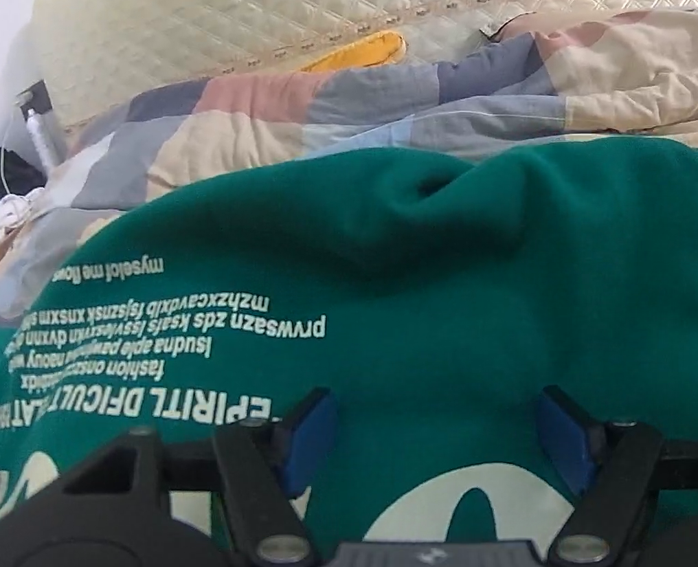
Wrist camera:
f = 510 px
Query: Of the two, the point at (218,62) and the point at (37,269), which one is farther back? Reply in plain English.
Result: Between the point at (37,269) and the point at (218,62), the one that lies farther from the camera is the point at (218,62).
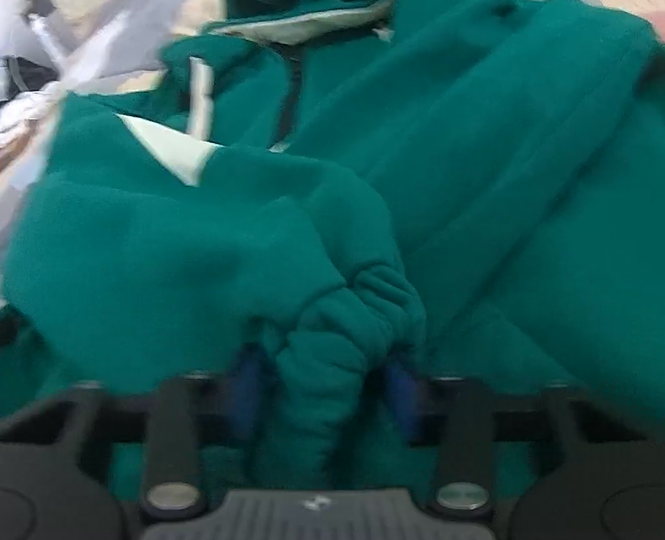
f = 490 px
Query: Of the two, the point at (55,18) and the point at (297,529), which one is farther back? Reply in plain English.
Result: Between the point at (297,529) and the point at (55,18), the one that lies farther from the camera is the point at (55,18).
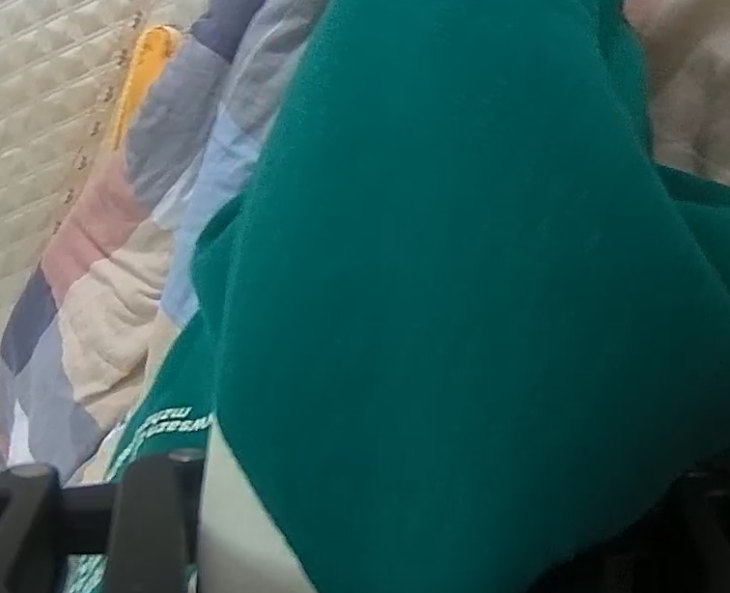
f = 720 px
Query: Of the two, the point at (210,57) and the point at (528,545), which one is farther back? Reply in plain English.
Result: Between the point at (528,545) and the point at (210,57), the one that lies farther from the camera is the point at (210,57).
